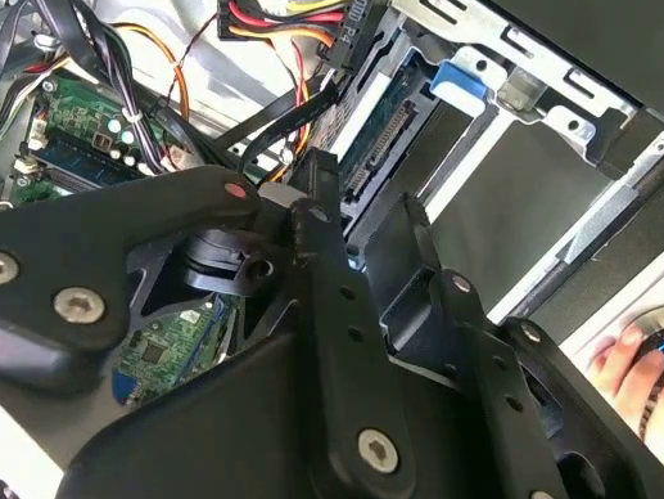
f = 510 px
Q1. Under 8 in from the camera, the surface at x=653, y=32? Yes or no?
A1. Yes.

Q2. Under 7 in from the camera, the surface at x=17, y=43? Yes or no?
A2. No.

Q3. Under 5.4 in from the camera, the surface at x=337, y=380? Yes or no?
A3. Yes.

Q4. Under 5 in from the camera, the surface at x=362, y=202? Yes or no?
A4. No.

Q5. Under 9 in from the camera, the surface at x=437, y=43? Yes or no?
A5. Yes.

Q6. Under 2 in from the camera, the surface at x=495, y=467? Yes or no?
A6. No.

